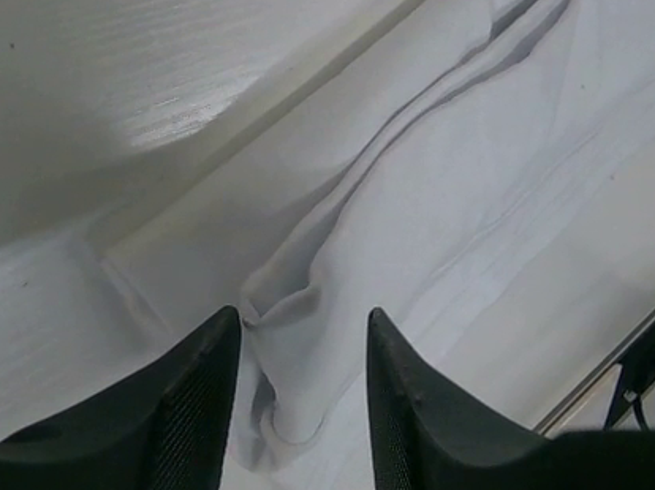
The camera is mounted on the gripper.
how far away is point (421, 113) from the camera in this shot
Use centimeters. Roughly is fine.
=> 20 cm.
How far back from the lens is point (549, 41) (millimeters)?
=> 221 mm.
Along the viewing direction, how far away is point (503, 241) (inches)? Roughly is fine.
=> 12 in.
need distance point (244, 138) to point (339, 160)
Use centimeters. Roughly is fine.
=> 3 cm.
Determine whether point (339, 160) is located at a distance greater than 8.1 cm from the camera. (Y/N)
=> Y.
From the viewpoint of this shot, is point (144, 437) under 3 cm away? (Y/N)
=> N.
